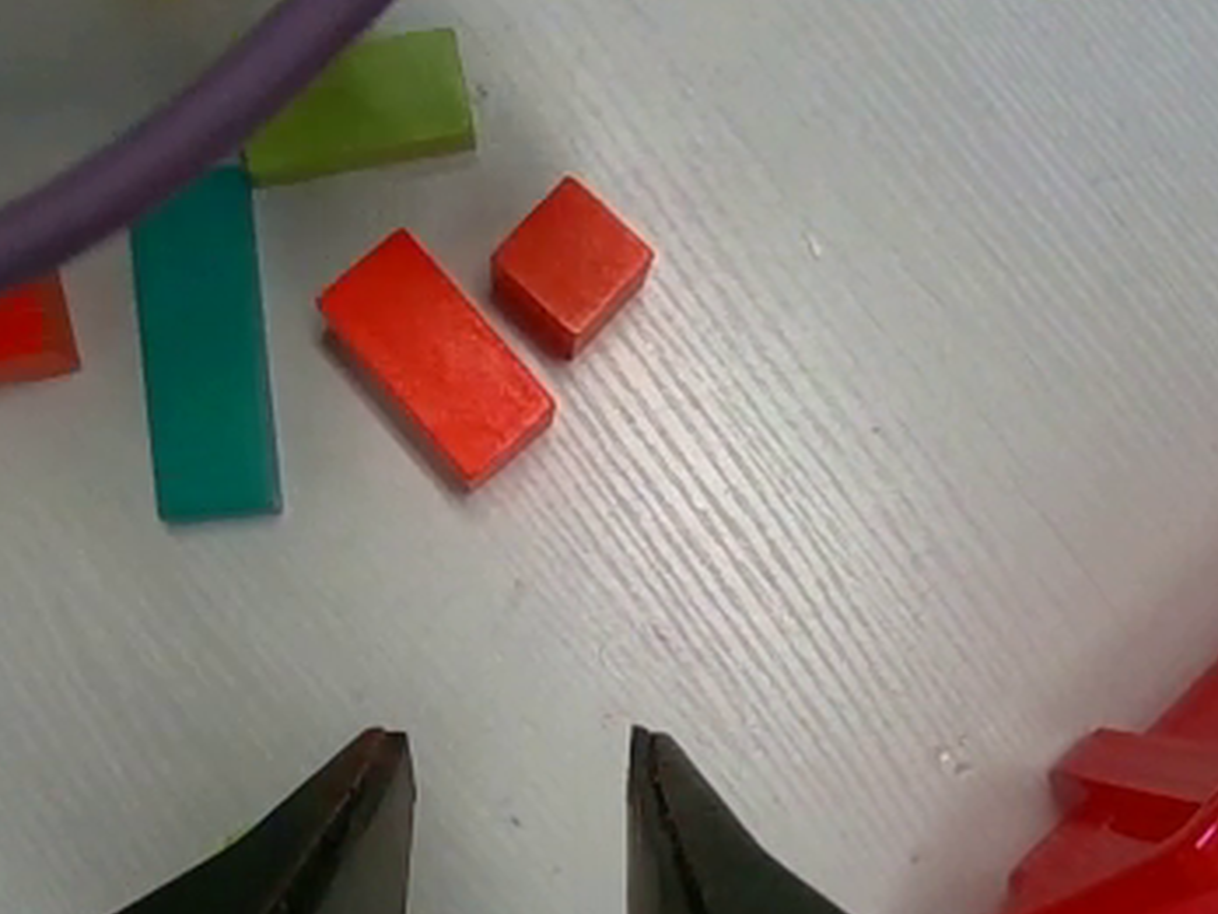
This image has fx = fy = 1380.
(1) If a crop mistakenly cut the teal bar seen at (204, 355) out of the photo, which half was kept, left or right?
Solution: right
(2) An instruction says 'move ___ from the red block seen at (400, 313) to reach the teal bar' in the camera's view. Which word would make it wrong, right or left?
Solution: right
